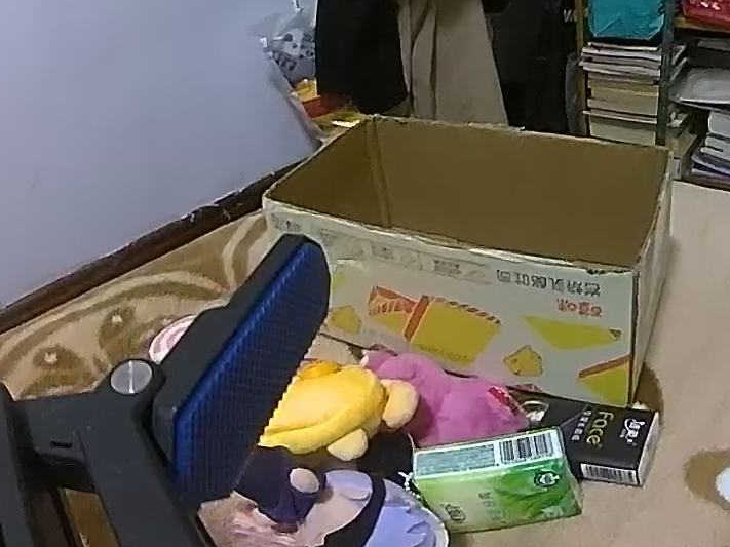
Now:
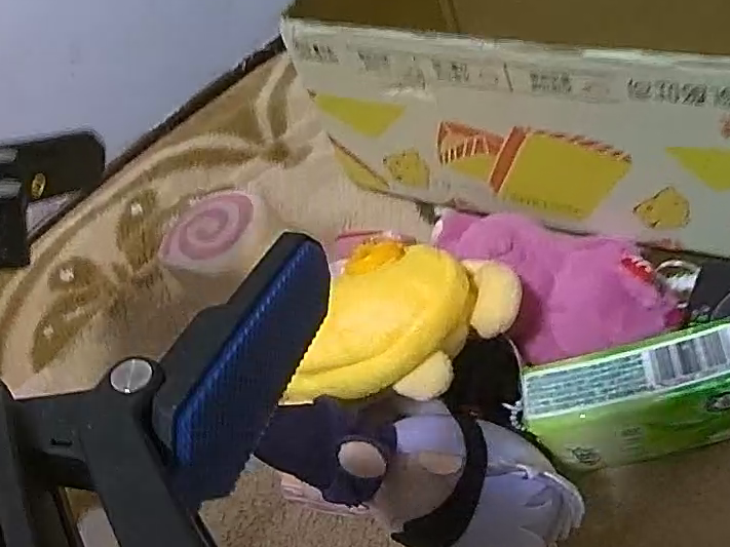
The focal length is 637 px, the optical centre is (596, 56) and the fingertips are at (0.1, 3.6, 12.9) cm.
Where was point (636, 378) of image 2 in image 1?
[488, 458]
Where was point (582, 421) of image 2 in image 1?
[451, 482]
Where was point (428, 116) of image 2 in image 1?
[364, 282]
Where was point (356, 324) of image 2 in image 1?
[304, 406]
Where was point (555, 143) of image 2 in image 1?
[450, 308]
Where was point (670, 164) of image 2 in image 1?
[527, 329]
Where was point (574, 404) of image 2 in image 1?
[446, 471]
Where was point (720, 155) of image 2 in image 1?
[559, 324]
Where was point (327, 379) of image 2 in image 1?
[282, 436]
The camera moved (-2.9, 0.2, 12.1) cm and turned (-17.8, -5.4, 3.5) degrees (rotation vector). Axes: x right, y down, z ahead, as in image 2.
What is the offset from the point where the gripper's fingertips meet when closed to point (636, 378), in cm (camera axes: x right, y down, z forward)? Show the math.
Same point in image 1: (488, 458)
Lens distortion: too large to triangulate
Depth ≈ 18.6 cm
Right of the camera ≈ 1.3 cm
Down from the camera ≈ 10.4 cm
Offset = (right, down, depth) - fingertips = (1.3, 10.4, 18.6) - (0.1, 3.6, 12.9) = (1.2, 6.8, 5.7) cm
Would closing now pinch that exact spot? no
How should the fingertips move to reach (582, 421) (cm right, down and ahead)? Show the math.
Same point in image 1: (451, 482)
Lens distortion: too large to triangulate
Depth ≈ 18.0 cm
Right of the camera ≈ -0.5 cm
Down from the camera ≈ 11.7 cm
Offset = (right, down, depth) - fingertips = (-0.5, 11.7, 18.0) - (0.1, 3.6, 12.9) = (-0.6, 8.1, 5.1) cm
Would closing now pinch that exact spot? no
